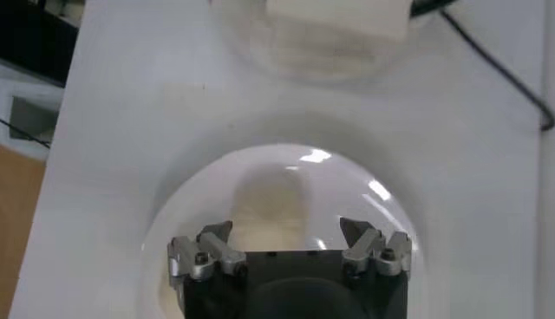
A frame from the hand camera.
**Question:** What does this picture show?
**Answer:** A robot gripper is positioned over a shiny white dish holding something pale, on a light-coloured table with another round item and a black cable further back.

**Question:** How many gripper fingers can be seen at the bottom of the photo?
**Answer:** Two

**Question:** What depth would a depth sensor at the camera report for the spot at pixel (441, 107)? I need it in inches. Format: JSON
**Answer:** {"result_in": 14.4}

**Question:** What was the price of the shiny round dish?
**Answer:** Can't tell from the photo.

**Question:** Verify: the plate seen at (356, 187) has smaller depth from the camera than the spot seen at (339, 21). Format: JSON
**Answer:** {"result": false}

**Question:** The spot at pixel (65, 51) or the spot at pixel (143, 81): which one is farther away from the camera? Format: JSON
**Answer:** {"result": "spot at pixel (65, 51)"}

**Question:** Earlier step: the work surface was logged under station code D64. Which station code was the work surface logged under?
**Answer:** The work surface was logged under station code D64.

